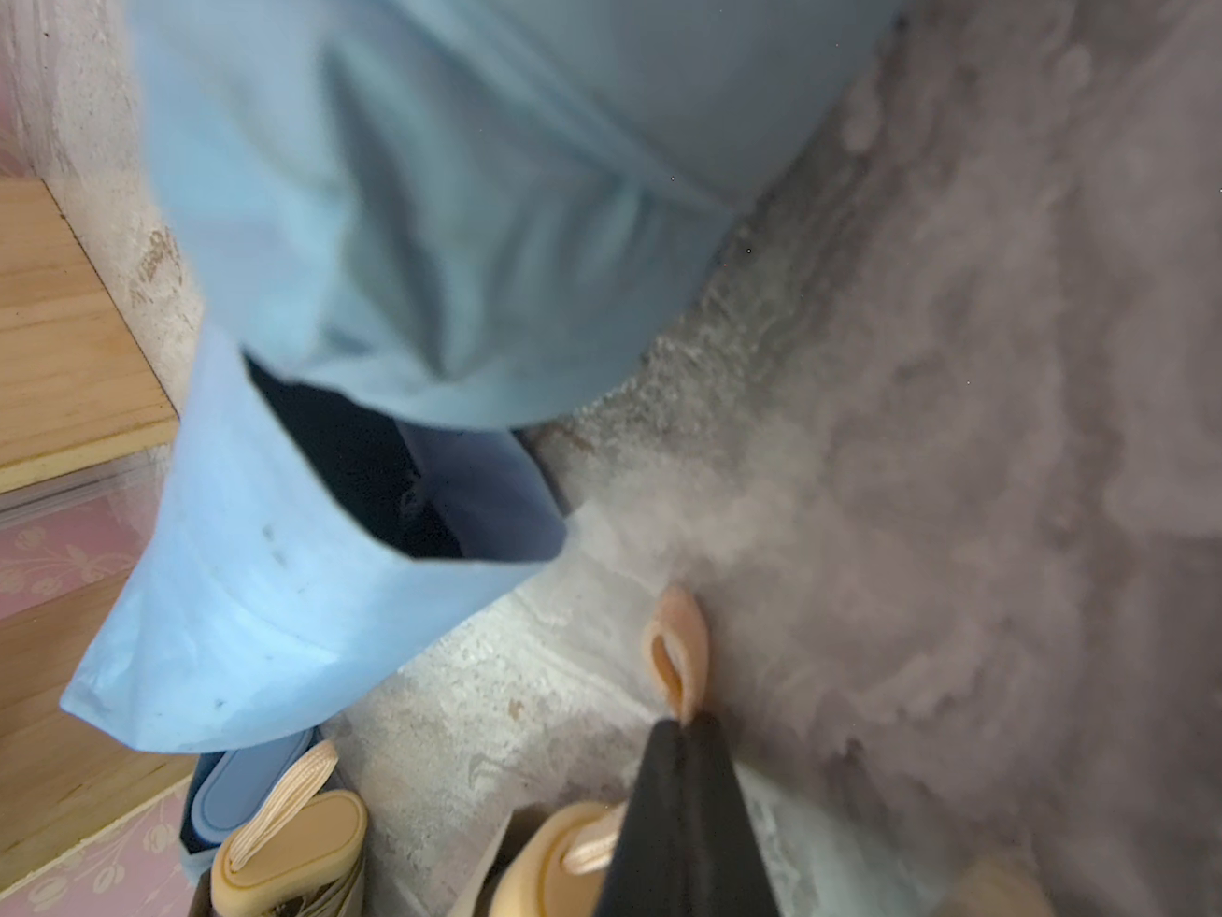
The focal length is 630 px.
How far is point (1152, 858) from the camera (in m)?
0.060
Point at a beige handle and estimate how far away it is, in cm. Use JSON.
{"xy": [306, 774], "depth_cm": 23.6}
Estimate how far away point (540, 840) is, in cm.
11.0
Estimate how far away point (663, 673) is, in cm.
9.9
